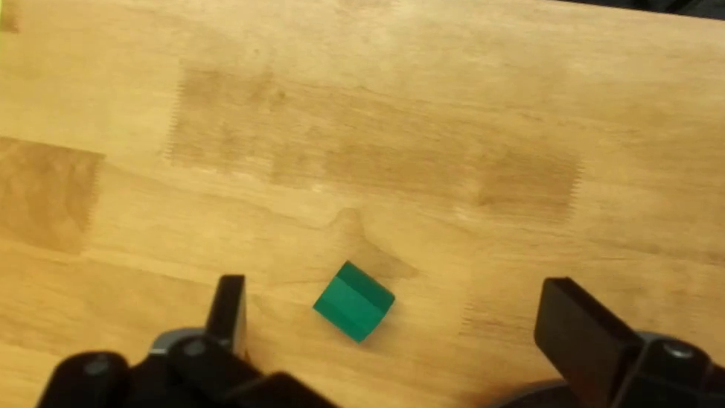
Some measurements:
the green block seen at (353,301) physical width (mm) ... 39
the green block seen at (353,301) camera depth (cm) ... 33.1
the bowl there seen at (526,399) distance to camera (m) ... 0.342
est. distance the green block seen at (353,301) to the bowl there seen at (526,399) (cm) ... 12.7
